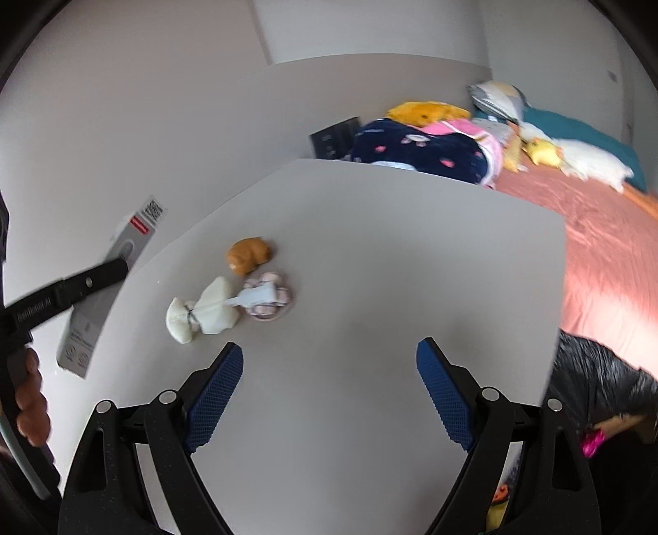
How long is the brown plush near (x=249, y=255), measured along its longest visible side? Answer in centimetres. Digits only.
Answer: 4.8
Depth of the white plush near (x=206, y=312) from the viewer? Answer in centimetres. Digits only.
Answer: 19.5
